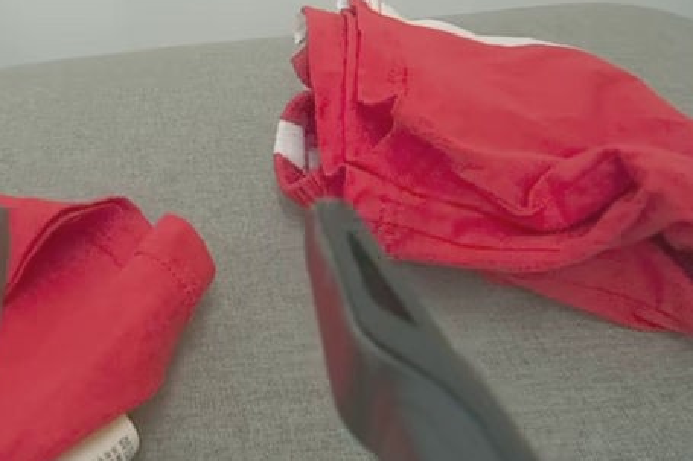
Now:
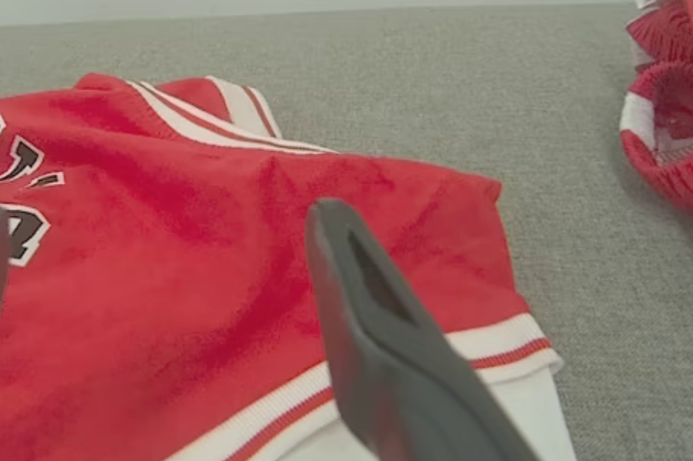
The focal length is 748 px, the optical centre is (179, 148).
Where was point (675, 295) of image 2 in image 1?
[304, 296]
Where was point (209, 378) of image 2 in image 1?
out of view
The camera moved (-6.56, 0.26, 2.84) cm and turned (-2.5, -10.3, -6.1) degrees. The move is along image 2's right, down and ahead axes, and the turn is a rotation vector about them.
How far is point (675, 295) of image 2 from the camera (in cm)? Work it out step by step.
Match in image 1: (304, 296)
Lens distortion: too large to triangulate
Estimated depth: about 22.2 cm
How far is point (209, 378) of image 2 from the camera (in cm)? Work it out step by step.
Match in image 1: out of view, so can't triangulate
Estimated depth: about 20.5 cm
